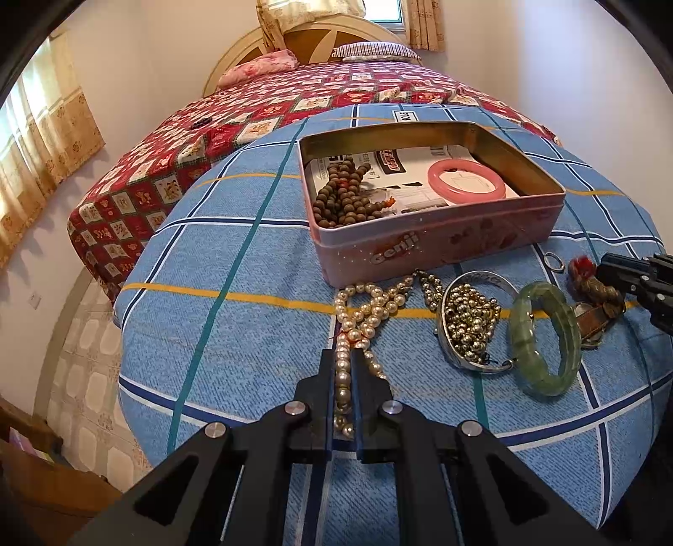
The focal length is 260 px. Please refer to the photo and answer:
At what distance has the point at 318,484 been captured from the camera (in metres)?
0.087

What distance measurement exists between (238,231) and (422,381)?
177 millimetres

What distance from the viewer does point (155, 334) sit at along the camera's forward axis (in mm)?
137

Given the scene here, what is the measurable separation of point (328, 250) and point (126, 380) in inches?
6.12

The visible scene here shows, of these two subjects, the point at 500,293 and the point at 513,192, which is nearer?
the point at 500,293

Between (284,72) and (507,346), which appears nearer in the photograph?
(507,346)

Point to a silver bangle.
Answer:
[450, 350]

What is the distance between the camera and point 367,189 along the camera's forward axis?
224 millimetres

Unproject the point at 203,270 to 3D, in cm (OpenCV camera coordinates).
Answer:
(-10.1, -1.4, 17.5)

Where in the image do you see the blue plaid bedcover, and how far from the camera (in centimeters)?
[252, 336], 14.0 centimeters

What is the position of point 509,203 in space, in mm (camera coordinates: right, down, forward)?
(107, -54, 131)

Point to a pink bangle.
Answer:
(466, 179)

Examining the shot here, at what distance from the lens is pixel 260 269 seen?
0.569 feet

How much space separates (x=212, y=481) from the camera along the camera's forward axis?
0.043 metres

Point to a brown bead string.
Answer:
[345, 197]

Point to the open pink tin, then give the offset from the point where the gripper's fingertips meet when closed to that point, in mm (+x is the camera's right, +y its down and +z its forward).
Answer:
(437, 248), offset (61, -60, 20)

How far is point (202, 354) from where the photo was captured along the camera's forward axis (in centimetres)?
13.1

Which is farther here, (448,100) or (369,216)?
(448,100)

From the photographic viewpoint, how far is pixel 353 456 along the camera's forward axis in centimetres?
9.6

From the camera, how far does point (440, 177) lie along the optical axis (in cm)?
22.7

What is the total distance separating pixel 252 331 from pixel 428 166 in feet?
0.763

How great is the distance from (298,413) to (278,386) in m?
0.055
